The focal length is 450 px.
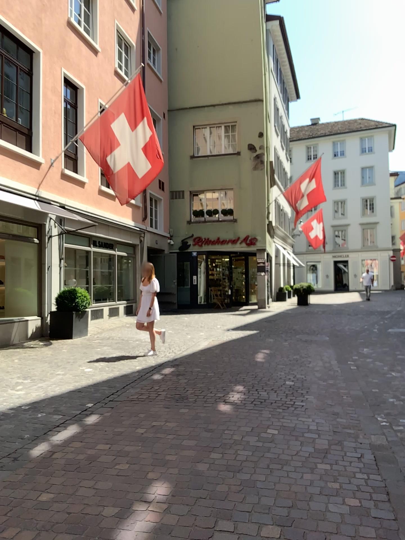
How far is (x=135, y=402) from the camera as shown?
488 centimetres

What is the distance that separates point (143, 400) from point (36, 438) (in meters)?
1.28

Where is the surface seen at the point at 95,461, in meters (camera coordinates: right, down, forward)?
(-0.81, 1.44, 3.39)

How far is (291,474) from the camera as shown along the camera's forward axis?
3156 mm

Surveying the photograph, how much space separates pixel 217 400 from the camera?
4.77 metres

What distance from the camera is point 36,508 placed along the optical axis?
270 centimetres

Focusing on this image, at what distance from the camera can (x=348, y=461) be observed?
11.1ft

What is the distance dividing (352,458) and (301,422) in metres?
0.72

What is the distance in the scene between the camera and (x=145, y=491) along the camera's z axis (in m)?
2.88

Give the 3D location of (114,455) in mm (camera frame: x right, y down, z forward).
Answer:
(-691, 1446, 3506)

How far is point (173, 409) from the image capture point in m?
4.60

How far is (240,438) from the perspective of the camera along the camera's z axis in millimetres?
3799

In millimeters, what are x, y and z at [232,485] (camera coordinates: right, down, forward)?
(188, 1417, 2969)

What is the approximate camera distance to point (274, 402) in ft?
15.2
